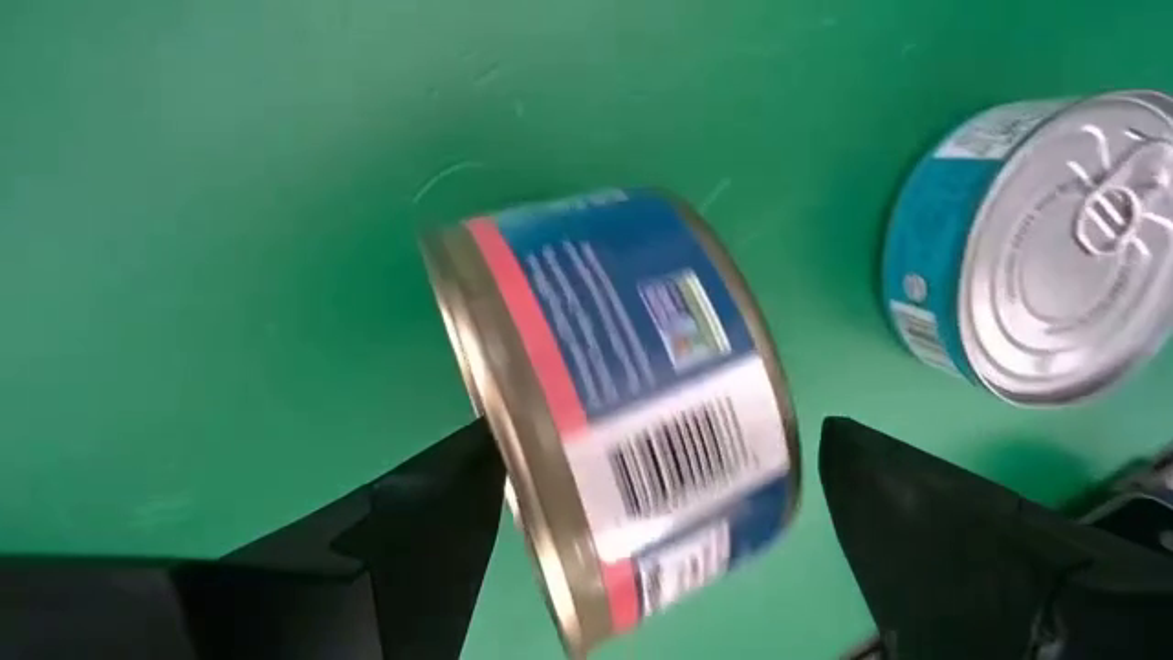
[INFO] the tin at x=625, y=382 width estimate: 4.5 centimeters
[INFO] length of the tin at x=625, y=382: 6.8 centimeters
